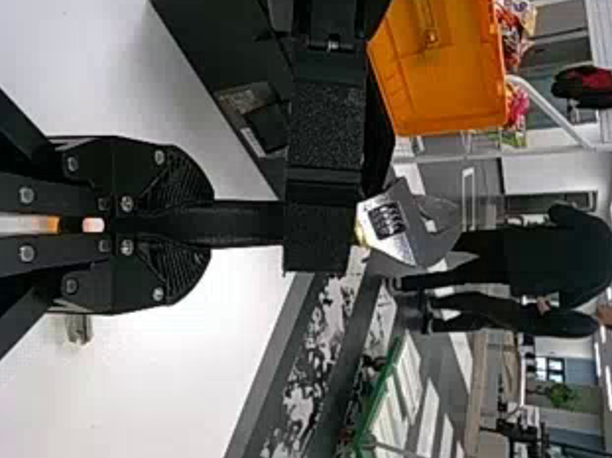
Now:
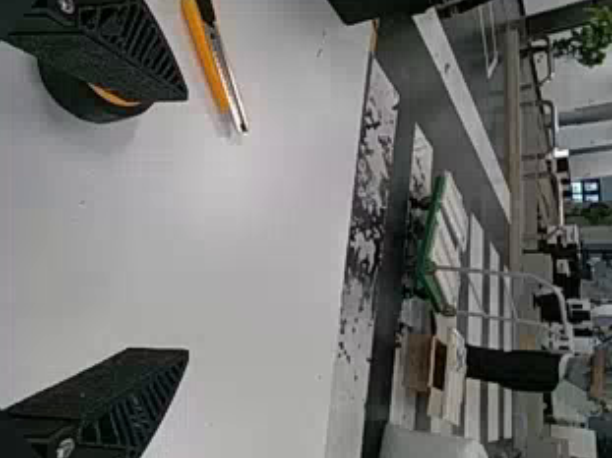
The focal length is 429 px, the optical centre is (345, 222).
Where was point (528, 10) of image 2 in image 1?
[507, 190]
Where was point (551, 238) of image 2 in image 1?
[511, 418]
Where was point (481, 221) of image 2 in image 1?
[437, 387]
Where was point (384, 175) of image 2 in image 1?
[339, 328]
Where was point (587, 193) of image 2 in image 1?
[551, 372]
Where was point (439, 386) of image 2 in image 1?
out of view
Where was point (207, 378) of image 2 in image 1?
out of view
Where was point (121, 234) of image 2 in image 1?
out of view
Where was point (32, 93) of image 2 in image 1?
out of view
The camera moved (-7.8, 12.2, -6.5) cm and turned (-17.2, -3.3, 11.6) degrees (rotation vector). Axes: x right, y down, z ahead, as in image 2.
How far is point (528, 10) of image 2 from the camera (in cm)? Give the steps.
In image 1: (507, 190)
Lens distortion: small
Corrected for the turn = (507, 190) rotated by (17.2, 3.3, -11.6) degrees = (526, 12)
Shift in x = 526 - 528 = -2 px, too small to triangulate
Estimated depth ≈ 938.9 cm
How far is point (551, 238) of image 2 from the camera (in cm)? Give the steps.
In image 1: (511, 418)
Lens distortion: small
Corrected for the turn = (511, 418) rotated by (17.2, 3.3, -11.6) degrees = (549, 244)
Shift in y = 244 - 238 = 6 px, too small to triangulate
Estimated depth ≈ 742.1 cm
